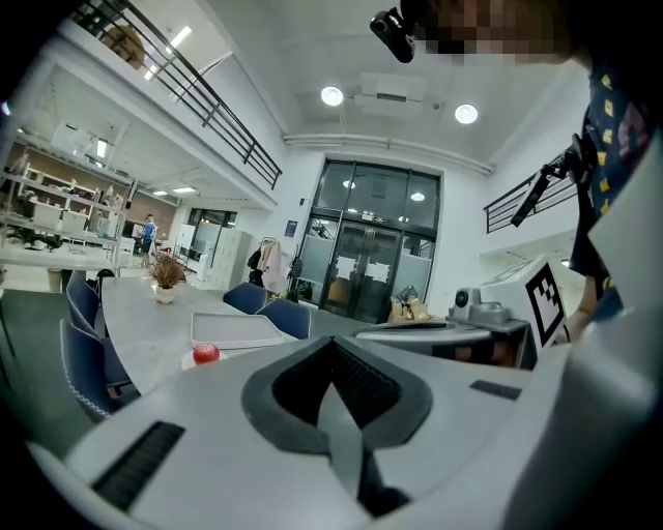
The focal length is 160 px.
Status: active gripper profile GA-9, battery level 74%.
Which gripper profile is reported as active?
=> The active gripper profile is GA-9.
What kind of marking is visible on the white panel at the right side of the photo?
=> The panel bears a black and white marker made up of square blocks.
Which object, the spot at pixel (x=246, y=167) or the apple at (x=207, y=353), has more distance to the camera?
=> The spot at pixel (x=246, y=167)
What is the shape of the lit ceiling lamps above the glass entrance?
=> The lit ceiling lamps are round.
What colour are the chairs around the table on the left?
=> The chairs are dark blue.
